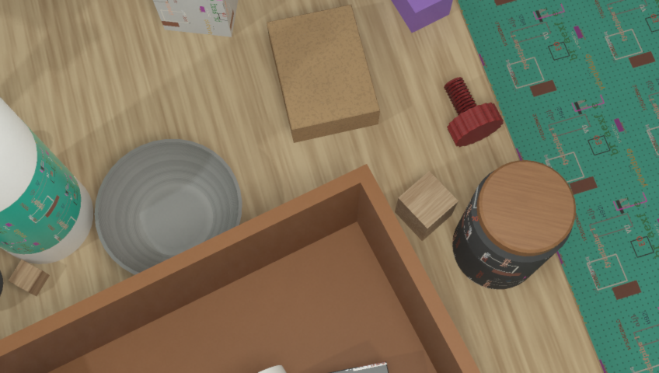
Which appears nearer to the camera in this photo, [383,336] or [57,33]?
[383,336]

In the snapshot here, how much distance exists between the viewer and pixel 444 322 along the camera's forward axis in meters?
0.632

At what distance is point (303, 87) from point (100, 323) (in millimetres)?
273

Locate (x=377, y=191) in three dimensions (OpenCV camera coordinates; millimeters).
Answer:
(37, 4, 663)

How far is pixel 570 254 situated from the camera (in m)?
1.464

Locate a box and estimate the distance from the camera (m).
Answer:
[323, 73], 0.785 m

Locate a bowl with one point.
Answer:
(165,202)

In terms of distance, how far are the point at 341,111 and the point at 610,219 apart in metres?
0.861

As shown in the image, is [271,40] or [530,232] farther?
[271,40]

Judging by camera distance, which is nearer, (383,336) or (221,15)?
(383,336)

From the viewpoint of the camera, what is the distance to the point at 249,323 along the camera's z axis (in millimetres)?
750

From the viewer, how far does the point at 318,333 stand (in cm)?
74.7

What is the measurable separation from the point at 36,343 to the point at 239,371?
0.578 ft

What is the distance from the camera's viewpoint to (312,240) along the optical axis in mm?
761

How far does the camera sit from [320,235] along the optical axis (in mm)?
757

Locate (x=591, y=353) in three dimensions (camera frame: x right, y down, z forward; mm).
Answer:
(226, 144, 743)

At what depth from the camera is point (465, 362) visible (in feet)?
2.046

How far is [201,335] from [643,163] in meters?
1.026

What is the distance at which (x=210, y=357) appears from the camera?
2.433 feet
